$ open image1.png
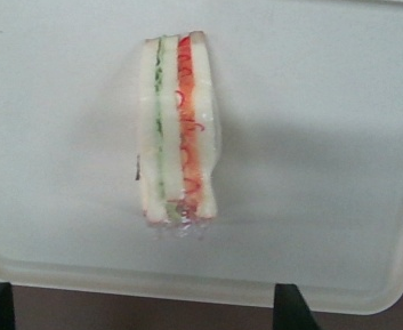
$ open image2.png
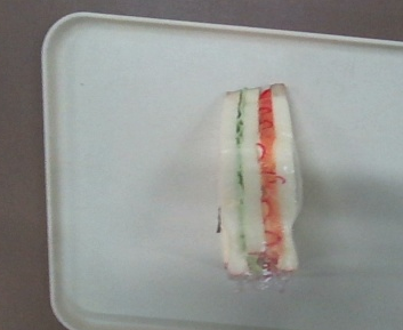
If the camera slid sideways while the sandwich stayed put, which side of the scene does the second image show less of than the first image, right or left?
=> right
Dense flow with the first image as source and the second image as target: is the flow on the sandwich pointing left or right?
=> right
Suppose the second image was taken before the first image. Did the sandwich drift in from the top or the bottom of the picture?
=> the bottom
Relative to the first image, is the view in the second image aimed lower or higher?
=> higher
